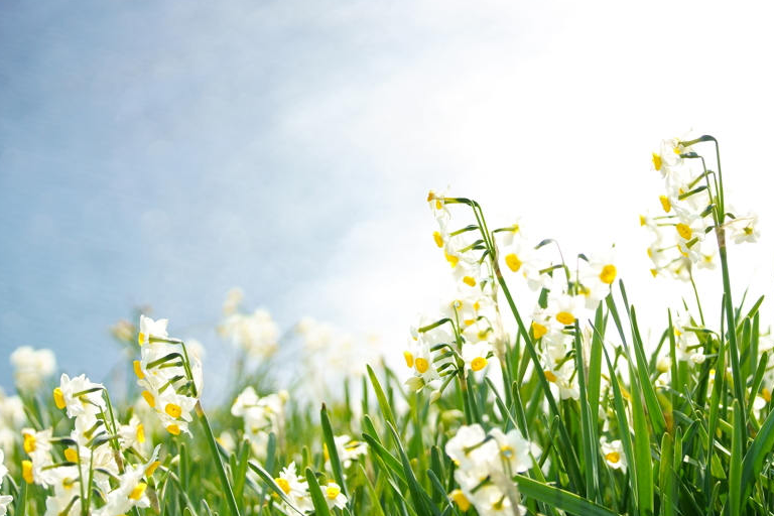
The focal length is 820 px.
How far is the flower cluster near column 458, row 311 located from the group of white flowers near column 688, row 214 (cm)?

17.2 cm

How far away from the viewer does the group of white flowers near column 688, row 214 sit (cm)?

Its depth is about 54.3 cm.

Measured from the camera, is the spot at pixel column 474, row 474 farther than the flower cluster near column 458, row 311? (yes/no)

No

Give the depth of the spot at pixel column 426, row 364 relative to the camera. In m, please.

Depth: 0.562 m.

